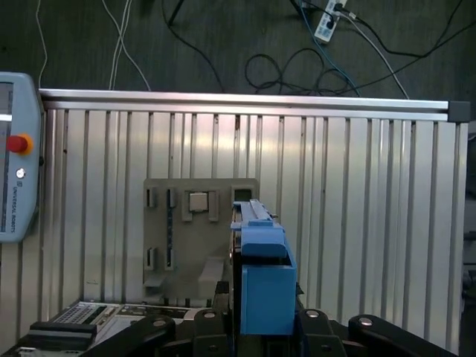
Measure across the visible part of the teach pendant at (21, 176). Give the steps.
Real size ≈ 29.1 cm
Edge pixels: (21, 73), (21, 239)
Apparent size = 239 − 73 = 166 px
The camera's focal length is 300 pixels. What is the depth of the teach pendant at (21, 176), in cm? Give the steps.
Distance = focal length × real size ÷ apparent size = 300 × 29.1 ÷ 166 = 52.6 cm
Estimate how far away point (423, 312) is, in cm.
53.4
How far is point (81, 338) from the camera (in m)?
0.40
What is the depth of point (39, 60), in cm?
141.2
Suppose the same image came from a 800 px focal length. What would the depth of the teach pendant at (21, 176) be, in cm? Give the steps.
Distance = focal length × real size ÷ apparent size = 800 × 29.1 ÷ 166 = 140.2 cm
